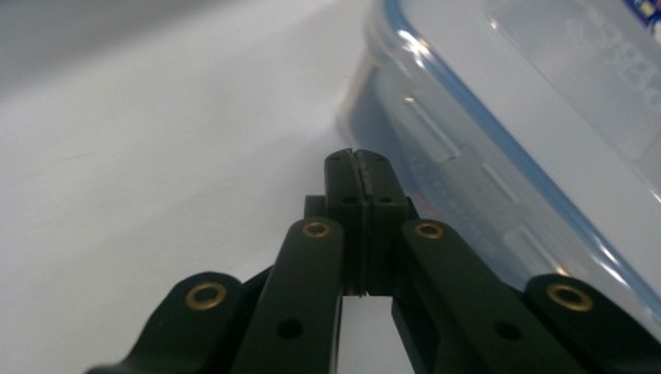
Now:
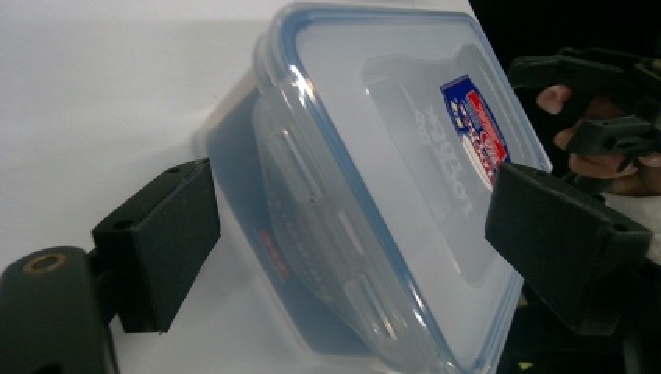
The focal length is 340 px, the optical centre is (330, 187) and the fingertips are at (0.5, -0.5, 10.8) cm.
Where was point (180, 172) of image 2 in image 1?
[341, 159]
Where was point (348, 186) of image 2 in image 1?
[487, 136]
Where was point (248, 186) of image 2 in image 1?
[394, 153]
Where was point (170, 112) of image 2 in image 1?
[313, 104]
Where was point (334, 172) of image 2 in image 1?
[468, 125]
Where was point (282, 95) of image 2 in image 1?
[398, 64]
